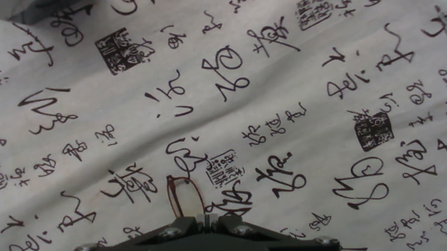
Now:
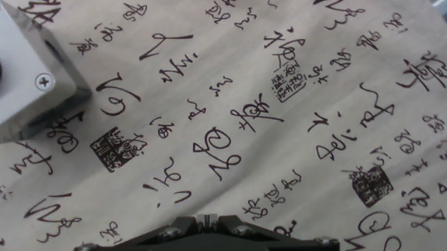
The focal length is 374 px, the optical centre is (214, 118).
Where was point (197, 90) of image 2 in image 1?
[216, 3]
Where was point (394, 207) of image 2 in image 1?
[390, 155]
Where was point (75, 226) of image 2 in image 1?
[70, 123]
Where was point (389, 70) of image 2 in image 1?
[417, 15]
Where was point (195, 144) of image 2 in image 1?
[204, 60]
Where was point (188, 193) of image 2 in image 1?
[190, 109]
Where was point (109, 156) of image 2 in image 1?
[114, 58]
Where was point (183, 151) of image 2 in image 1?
[191, 65]
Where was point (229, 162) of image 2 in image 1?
[236, 84]
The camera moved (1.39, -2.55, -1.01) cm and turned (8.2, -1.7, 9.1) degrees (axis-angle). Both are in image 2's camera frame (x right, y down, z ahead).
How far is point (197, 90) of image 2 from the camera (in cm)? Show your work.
Same point in image 1: (216, 3)
Lens distortion: small
With the camera's turn undone = (216, 3) rotated by (-8.2, 1.7, -9.1) degrees = (213, 60)
Disparity in y = 60 - 90 = -30 px
Pixels from centre = 60 - 118 = -58 px
Depth = (focal length * move down - pixels from centre * move ahead) / disparity = (374 * (-2.55) - (-58) * (-1.01)) / (-30) = (-953.7 - 58.58) / (-30) = -1012.28 / (-30) = 33.7 cm
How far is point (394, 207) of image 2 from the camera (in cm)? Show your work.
Same point in image 1: (390, 155)
Lens distortion: small
With the camera's turn undone = (390, 155) rotated by (-8.2, 1.7, -9.1) degrees = (415, 180)
Disparity in y = 180 - 207 = -27 px
Pixels from centre = 180 - 118 = 62 px
Depth = (focal length * move down - pixels from centre * move ahead) / disparity = (374 * (-2.55) - 62 * (-1.01)) / (-27) = (-953.7 - (-62.62)) / (-27) = -891.08 / (-27) = 33.0 cm
